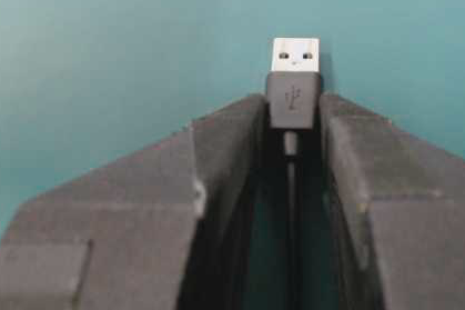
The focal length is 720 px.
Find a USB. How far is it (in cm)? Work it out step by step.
Location: (294, 71)
Endpoints: (268, 83), (320, 83)
Span in pixels = 320 - 268 = 52 px
Real span ≈ 1.2 cm
Distance = focal length * real span / span in pixels = 720 * 1.2 / 52 = 16.6 cm
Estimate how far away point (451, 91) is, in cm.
18.0
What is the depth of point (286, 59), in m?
0.175
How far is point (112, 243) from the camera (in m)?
0.080
